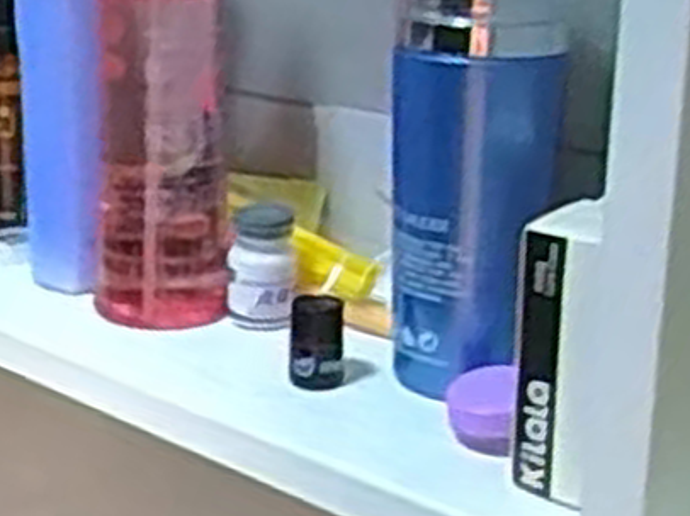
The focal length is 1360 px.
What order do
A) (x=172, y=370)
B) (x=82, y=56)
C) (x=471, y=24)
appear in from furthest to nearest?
(x=82, y=56)
(x=172, y=370)
(x=471, y=24)

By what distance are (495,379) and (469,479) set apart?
3.0 cm

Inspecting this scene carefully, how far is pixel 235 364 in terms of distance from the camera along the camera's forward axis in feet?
1.32

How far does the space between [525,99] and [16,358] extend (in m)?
0.18

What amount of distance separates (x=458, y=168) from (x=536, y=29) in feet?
0.14

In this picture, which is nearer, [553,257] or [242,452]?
[553,257]

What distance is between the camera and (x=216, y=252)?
450 millimetres

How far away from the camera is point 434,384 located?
38.6 cm

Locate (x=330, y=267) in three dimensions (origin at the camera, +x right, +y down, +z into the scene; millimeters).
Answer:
(-5, 3, 438)

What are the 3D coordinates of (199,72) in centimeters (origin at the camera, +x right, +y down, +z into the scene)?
(-4.3, -5.6, 40.3)

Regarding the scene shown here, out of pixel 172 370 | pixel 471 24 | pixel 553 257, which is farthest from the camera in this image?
pixel 172 370

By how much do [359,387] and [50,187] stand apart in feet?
0.48

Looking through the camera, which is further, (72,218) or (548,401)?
(72,218)

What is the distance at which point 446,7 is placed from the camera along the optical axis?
34.7 centimetres

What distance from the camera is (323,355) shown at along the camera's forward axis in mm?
384

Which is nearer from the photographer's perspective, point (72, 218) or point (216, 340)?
point (216, 340)

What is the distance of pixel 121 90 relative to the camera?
0.43 m

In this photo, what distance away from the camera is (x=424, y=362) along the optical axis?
1.258ft

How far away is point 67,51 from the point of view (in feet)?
1.46

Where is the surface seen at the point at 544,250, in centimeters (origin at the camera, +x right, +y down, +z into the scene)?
(4.5, -0.2, 31.3)

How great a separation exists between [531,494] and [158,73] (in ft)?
0.54

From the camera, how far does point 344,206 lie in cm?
48.3
